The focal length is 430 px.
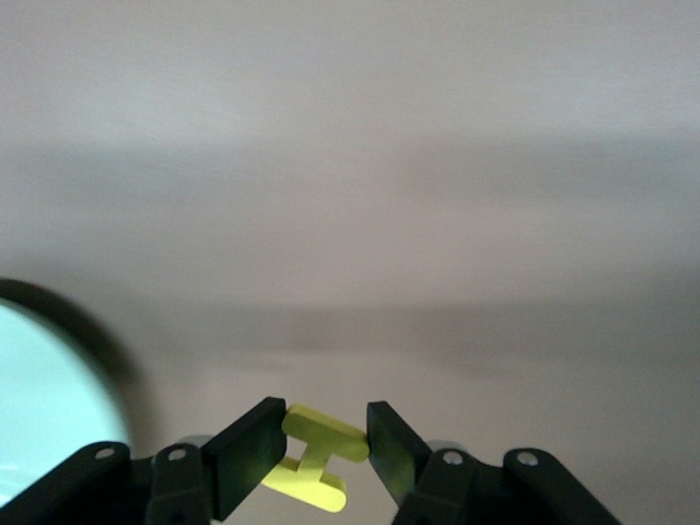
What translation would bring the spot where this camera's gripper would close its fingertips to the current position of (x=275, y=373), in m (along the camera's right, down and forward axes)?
(-0.039, 0.005, 0.103)

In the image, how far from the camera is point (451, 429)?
0.878 feet

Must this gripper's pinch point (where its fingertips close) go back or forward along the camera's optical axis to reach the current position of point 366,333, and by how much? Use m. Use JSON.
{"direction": "forward", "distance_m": 0.090}

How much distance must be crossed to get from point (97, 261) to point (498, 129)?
0.797ft

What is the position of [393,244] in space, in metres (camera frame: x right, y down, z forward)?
(0.022, -0.013, 0.238)

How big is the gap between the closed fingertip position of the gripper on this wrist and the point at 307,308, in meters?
0.10

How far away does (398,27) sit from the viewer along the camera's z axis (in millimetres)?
206

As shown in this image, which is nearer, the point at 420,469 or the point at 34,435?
the point at 420,469

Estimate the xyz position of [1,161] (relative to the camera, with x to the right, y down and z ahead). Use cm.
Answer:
(-20.4, -6.1, 24.4)

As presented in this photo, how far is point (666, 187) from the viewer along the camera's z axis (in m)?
0.22

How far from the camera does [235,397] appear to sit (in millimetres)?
275

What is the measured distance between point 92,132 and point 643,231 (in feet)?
1.00

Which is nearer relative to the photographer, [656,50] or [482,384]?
[656,50]

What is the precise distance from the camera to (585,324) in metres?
0.24

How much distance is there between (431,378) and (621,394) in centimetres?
11.3

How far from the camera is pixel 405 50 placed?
20.9cm

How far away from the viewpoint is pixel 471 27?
0.20 meters

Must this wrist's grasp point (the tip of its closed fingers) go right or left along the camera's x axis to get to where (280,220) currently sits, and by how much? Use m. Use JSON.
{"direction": "left", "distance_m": 0.031}

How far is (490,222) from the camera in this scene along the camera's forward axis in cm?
22.9

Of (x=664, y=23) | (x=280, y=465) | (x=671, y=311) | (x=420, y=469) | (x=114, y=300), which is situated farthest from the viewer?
(x=114, y=300)

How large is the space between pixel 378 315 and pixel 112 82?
0.20 meters

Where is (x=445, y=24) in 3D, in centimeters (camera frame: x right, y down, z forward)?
(4.5, -11.8, 20.4)

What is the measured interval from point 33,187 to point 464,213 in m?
0.25

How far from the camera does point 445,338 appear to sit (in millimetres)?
251

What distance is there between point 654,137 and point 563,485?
0.630 ft

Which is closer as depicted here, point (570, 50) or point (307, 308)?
point (570, 50)

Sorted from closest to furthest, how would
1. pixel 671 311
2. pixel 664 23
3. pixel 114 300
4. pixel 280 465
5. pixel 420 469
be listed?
pixel 420 469 → pixel 280 465 → pixel 664 23 → pixel 671 311 → pixel 114 300
